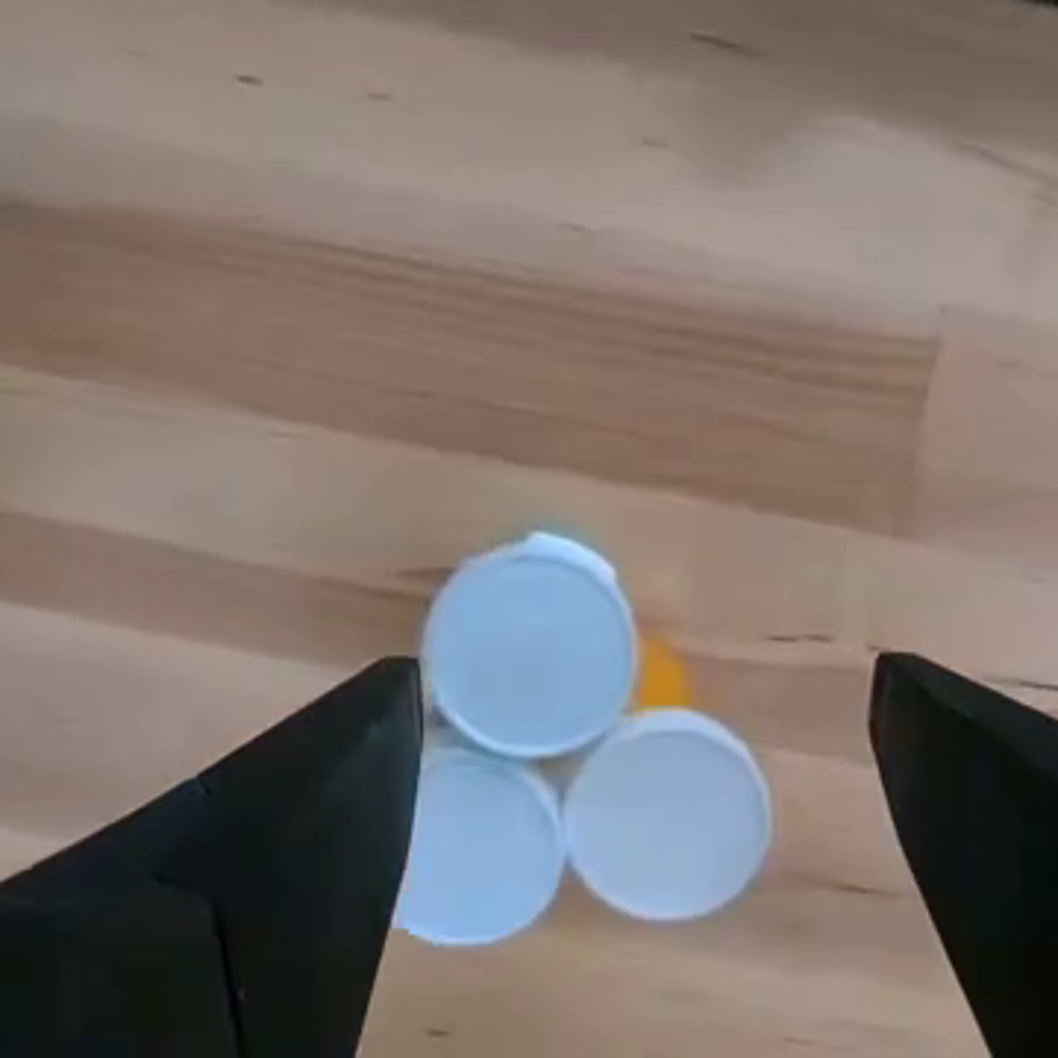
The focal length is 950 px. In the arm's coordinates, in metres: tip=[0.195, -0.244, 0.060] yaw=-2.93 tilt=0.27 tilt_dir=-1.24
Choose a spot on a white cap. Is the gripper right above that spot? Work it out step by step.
White cap: pixel (662, 803)
Going straight down, the gripper lands at: (655, 673)
Gap right in the image: about 0.002 m
Gap up in the image: about -0.017 m
Image right, in the arm's axes = (cos(yaw), sin(yaw)) = (cos(-2.93), sin(-2.93)) = (-0.978, -0.210)
Image up, in the arm's axes = (-sin(yaw), cos(yaw)) = (0.210, -0.978)
Move = gap right * image right + gap up * image up = 0.002 * (-0.978, -0.210) + (-0.017) * (0.210, -0.978) = (-0.006, 0.016) m
New position = tip + move = (0.195, -0.244) + (-0.006, 0.016) = (0.189, -0.228) m
Length of the move = sqrt((-0.006)^2 + 0.016^2) = 0.017 m
Lined up (within 0.02 m)? 0.017 < 0.02, so yes
